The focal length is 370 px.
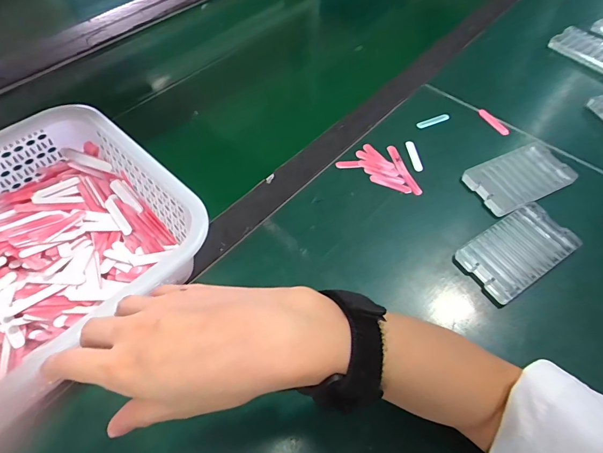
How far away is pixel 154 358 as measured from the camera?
0.542 ft

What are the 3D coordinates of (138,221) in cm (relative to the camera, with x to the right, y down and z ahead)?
(-17.0, -0.5, 38.6)

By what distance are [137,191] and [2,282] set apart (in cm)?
14.4

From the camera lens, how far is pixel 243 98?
7.901ft

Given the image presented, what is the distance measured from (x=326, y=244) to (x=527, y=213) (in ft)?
0.69

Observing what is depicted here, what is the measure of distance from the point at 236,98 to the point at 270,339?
2.48 meters

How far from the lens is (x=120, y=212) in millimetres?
389

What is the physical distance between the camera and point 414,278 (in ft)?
1.20

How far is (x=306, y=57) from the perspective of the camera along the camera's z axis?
6.263ft

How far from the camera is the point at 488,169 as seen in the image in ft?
1.36

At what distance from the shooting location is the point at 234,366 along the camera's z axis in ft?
0.52

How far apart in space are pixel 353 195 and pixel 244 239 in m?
0.13

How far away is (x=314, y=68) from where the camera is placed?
6.428 feet

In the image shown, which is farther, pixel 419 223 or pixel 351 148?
pixel 351 148

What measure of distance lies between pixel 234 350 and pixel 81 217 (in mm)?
309

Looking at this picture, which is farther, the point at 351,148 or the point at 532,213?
the point at 351,148

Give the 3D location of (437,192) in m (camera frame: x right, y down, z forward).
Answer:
(0.158, -0.040, 0.429)

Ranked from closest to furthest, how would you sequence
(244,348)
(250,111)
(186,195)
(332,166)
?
(244,348) < (186,195) < (332,166) < (250,111)

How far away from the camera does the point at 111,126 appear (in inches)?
15.10

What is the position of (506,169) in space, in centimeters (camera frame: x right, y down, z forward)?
(23.1, -6.4, 41.5)

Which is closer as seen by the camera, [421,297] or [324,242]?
[421,297]

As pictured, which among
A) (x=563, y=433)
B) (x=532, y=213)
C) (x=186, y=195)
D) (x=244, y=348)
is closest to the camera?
(x=244, y=348)

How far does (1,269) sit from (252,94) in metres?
2.18
